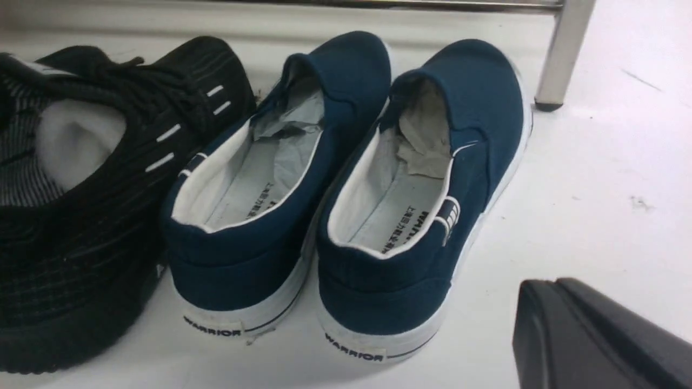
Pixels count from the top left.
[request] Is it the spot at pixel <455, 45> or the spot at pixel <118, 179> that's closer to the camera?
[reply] the spot at pixel <118, 179>
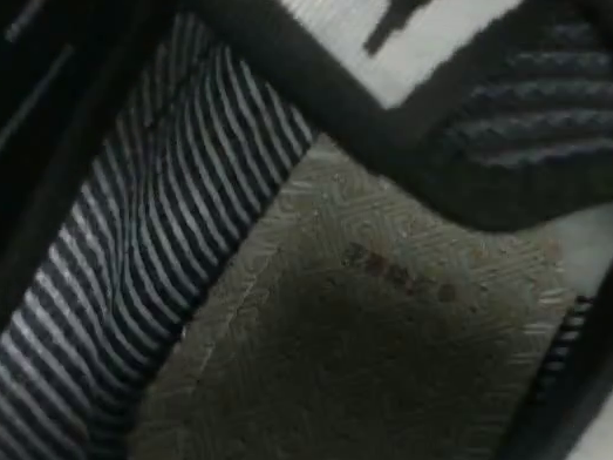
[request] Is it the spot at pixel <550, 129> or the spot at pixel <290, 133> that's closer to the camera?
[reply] the spot at pixel <550, 129>
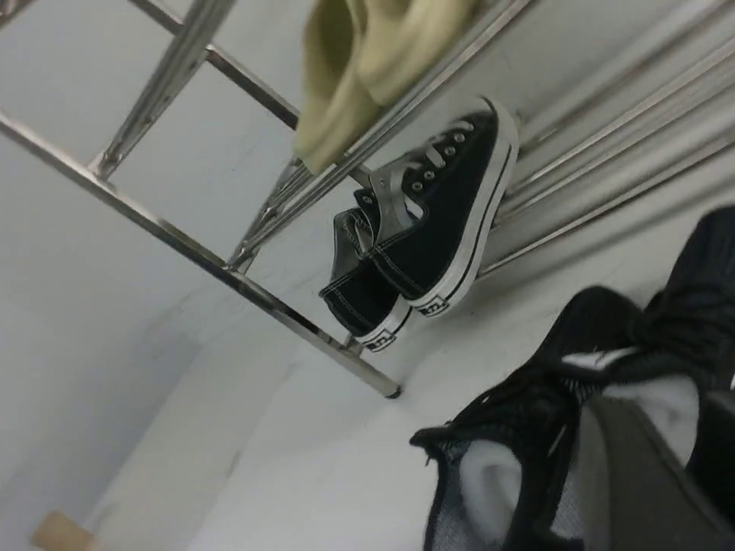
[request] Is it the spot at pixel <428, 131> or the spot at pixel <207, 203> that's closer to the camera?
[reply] the spot at pixel <428, 131>
